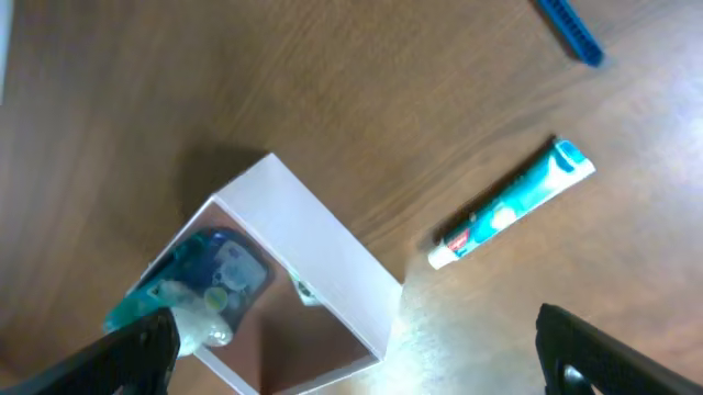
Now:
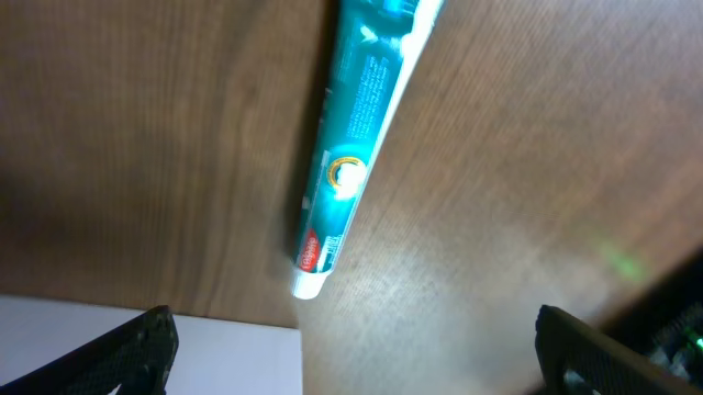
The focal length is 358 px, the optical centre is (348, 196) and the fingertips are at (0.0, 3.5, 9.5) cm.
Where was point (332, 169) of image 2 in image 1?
[499, 209]
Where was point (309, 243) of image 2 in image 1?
[462, 237]
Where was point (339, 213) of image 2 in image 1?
[484, 233]
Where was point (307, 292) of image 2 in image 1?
[436, 261]
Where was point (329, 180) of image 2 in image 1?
[494, 214]
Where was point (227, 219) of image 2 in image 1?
[424, 204]
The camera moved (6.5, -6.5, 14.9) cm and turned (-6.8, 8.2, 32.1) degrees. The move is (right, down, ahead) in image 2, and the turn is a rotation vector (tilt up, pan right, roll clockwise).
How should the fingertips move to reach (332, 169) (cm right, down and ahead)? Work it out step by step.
Match in image 1: (499, 209)
Lens distortion: small
Corrected for the turn = (499, 209) rotated by (6.8, -8.2, -32.1) degrees = (419, 103)
Disparity in x = 419 - 332 = 87 px
Pixels from centre = 419 - 348 = 71 px
Depth = (focal length * move right - pixels from centre * move ahead) / disparity = (358 * 6.5 - 71 * 14.9) / 87 = (2327 - 1057.9) / 87 = 1269.1 / 87 = 14.6 cm
Right of the camera = (x - centre x) * depth / focal length = (332 - 348) * 14.6 / 358 = -0.7 cm
Down from the camera = (y - centre y) * depth / focal length = (169 - 196) * 14.6 / 358 = -1.1 cm
Offset = (right, down, depth) - fingertips = (-0.7, -1.1, 14.6) - (0.0, 3.5, 9.5) = (-0.7, -4.6, 5.1) cm
If I closed now, would that point be between the fingertips? no
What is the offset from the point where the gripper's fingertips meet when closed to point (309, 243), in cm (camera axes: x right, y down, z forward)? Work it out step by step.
Match in image 1: (462, 237)
Lens distortion: small
Corrected for the turn = (462, 237) rotated by (6.8, -8.2, -32.1) degrees = (403, 145)
Disparity in y = 145 - 243 = -98 px
Pixels from centre = 145 - 196 = -51 px
Depth = (focal length * move down - pixels from centre * move ahead) / disparity = (358 * (-6.5) - (-51) * 14.9) / (-98) = (-2327 - (-759.9)) / (-98) = -1567.1 / (-98) = 16.0 cm
Right of the camera = (x - centre x) * depth / focal length = (309 - 348) * 16.0 / 358 = -1.7 cm
Down from the camera = (y - centre y) * depth / focal length = (243 - 196) * 16.0 / 358 = 2.1 cm
Offset = (right, down, depth) - fingertips = (-1.7, 2.1, 16.0) - (0.0, 3.5, 9.5) = (-1.7, -1.4, 6.5) cm
If I closed now, would that point be between the fingertips? no
